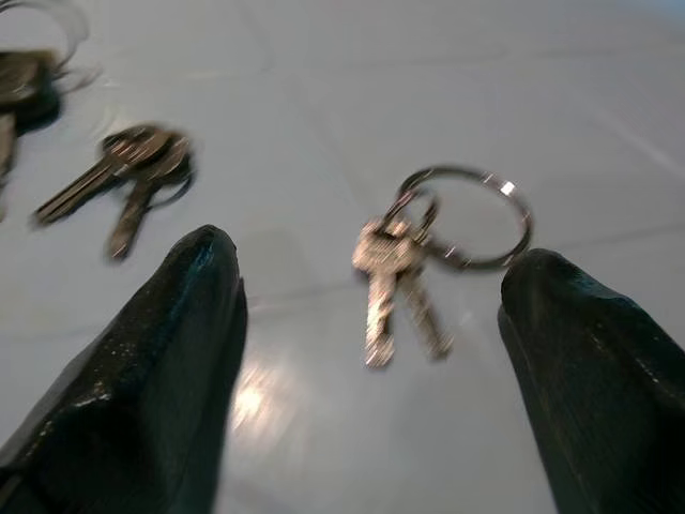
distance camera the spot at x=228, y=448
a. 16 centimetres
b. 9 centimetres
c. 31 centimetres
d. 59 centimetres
b.
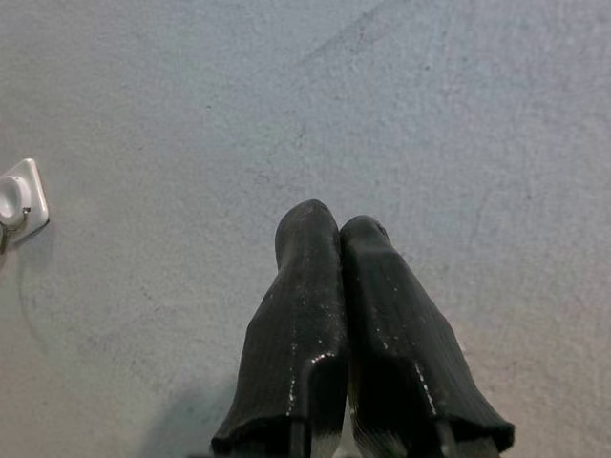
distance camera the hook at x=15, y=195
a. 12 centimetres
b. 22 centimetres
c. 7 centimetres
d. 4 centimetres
b.
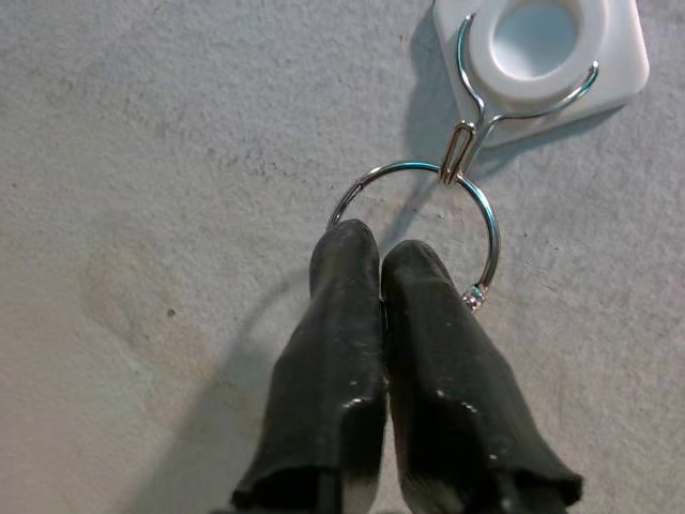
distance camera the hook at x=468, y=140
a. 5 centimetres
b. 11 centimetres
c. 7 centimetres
b.
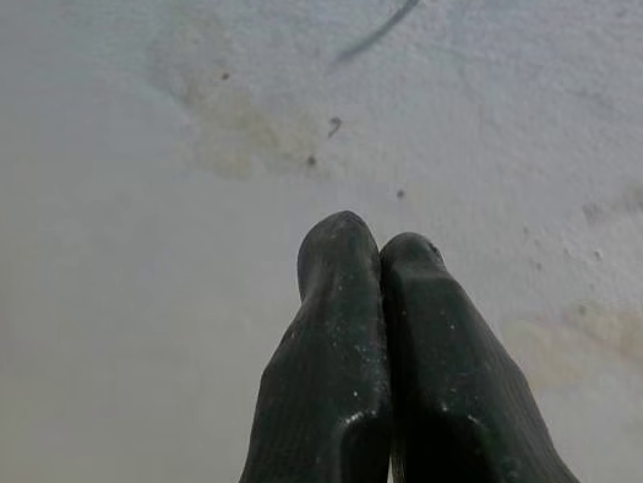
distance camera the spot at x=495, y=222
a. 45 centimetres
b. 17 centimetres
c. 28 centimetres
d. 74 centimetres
c.
